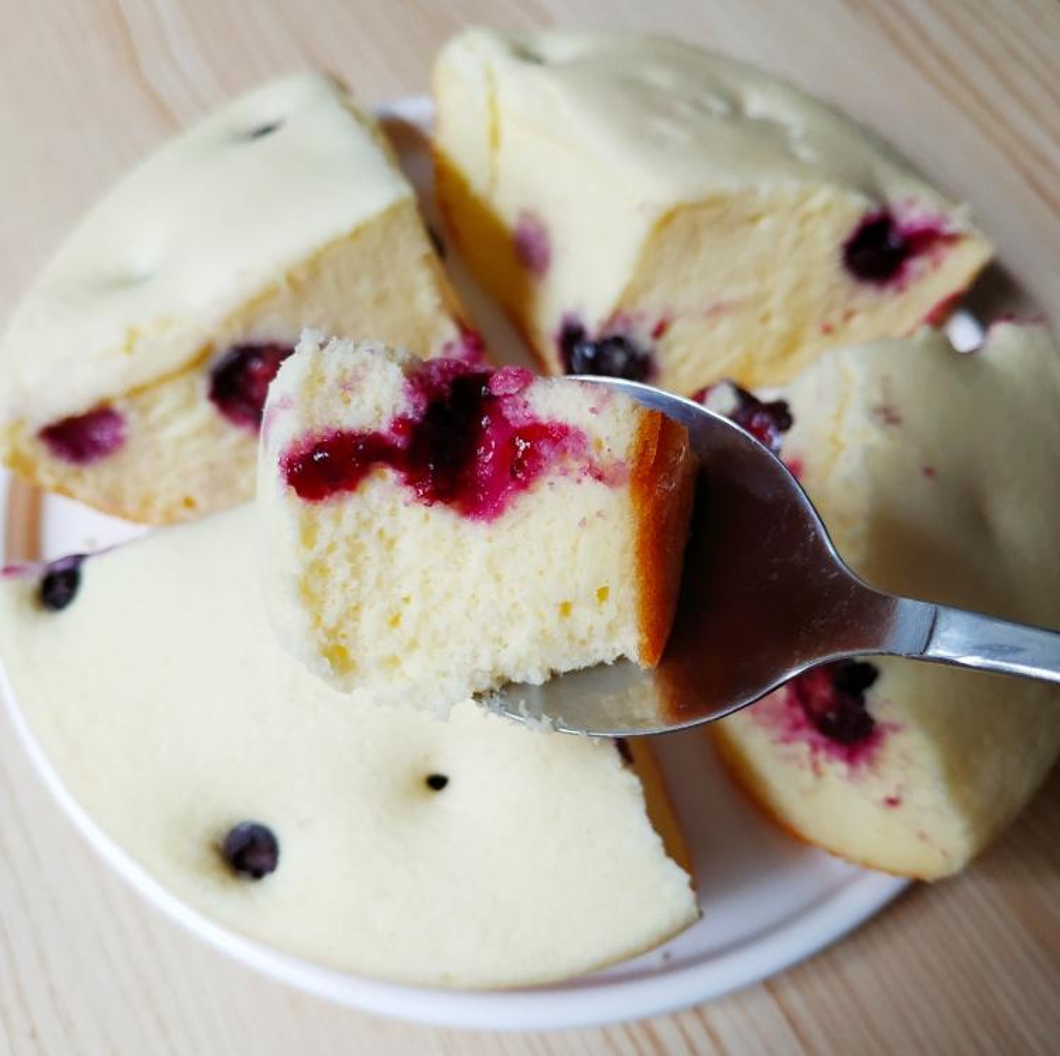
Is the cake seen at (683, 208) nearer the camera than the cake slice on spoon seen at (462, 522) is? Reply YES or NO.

NO

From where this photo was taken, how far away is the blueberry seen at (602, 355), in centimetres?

~26.1 centimetres

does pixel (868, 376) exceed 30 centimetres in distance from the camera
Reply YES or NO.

NO

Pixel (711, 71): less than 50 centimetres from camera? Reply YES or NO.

YES

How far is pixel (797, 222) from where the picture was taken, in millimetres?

~253 millimetres

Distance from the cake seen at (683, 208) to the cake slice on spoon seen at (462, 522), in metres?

~0.073 metres

